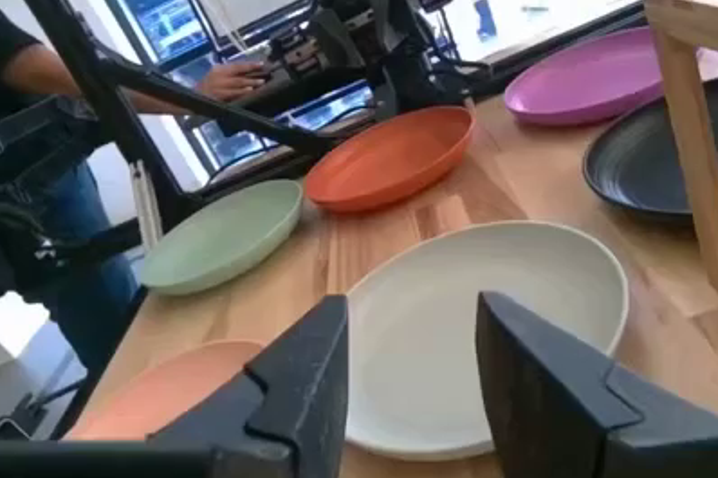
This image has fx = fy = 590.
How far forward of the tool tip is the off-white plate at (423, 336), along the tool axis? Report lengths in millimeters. Around 239 millimeters to go.
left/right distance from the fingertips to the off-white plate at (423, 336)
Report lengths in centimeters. Looks like 3.3 centimeters right.
